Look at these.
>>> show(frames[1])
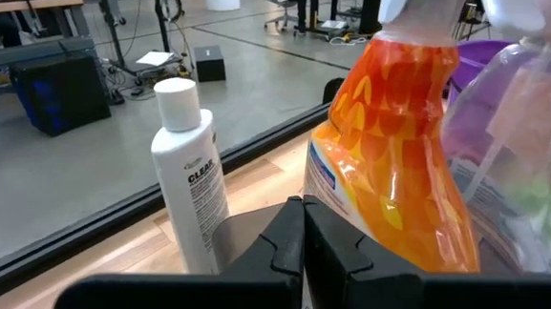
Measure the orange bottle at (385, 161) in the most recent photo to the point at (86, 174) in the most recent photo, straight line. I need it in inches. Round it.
Close to 82 inches.

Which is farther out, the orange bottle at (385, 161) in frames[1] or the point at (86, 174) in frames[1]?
The point at (86, 174) in frames[1], it's more distant.

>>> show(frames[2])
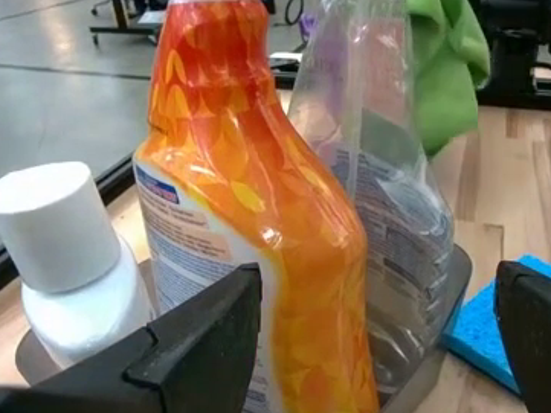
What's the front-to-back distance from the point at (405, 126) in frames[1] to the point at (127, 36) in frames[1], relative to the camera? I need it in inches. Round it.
Looks like 155 inches.

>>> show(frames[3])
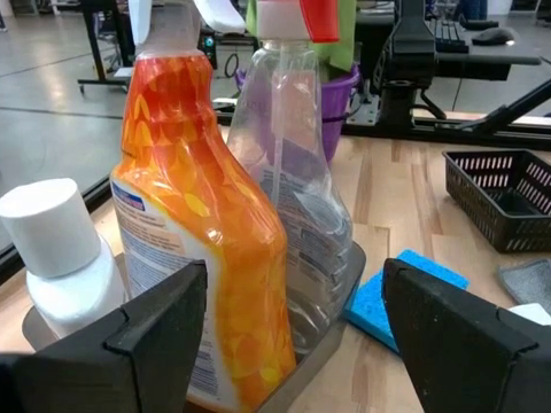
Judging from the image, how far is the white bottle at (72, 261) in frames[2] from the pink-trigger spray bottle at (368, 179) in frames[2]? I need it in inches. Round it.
It's about 5 inches.

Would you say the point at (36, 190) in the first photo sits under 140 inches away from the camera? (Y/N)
Y.

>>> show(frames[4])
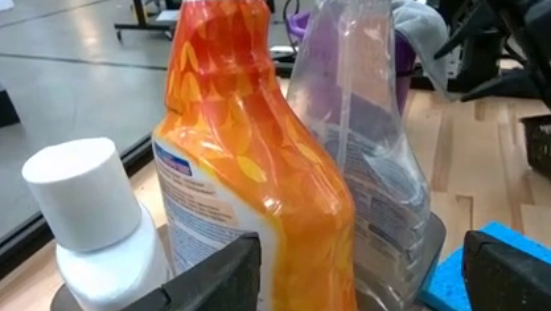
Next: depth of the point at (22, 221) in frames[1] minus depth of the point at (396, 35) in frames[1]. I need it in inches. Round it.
About 54 inches further away.

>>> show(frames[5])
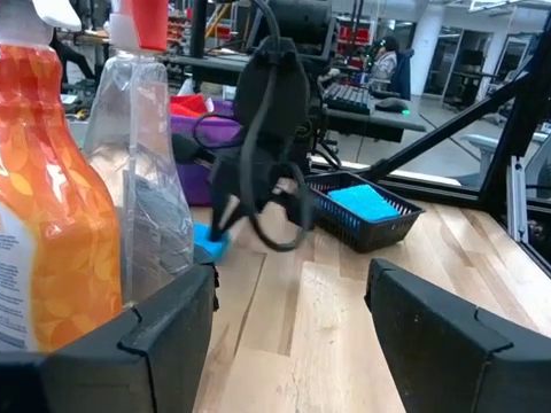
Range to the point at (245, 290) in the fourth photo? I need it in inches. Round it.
The depth is 4 inches.

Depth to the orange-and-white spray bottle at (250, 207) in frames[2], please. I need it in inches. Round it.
7 inches, roughly.

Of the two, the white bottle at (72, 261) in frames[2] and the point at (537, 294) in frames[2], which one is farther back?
The white bottle at (72, 261) in frames[2] is further.

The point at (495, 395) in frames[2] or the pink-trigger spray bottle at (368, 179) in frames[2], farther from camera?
the point at (495, 395) in frames[2]

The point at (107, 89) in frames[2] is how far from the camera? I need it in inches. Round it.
About 131 inches.

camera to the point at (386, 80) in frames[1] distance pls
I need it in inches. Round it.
6 inches, roughly.

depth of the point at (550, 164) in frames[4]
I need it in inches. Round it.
Somewhere near 16 inches.

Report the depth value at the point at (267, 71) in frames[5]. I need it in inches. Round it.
Maybe 12 inches.

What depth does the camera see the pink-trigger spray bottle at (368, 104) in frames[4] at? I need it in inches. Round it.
8 inches from the camera.

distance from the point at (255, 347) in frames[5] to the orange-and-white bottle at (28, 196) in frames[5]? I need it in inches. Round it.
Just about 8 inches.

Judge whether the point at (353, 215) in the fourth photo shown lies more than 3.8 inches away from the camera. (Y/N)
Y.

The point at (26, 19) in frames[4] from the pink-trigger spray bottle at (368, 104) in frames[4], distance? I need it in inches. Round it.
~228 inches

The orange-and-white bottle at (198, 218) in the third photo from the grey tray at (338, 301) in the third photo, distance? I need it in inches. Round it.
Around 5 inches, point to point.

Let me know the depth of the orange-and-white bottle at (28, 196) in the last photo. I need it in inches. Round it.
About 7 inches from the camera.

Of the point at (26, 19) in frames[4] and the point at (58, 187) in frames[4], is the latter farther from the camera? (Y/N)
N.

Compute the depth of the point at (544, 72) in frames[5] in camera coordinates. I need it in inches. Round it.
23 inches from the camera.

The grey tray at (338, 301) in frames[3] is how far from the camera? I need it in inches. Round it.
The depth is 10 inches.

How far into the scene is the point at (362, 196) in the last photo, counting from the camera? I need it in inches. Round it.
Its depth is about 21 inches.

